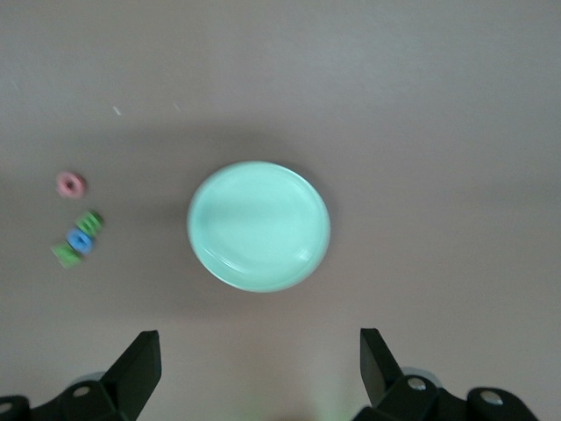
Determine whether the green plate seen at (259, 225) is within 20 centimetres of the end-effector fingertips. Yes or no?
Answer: No.
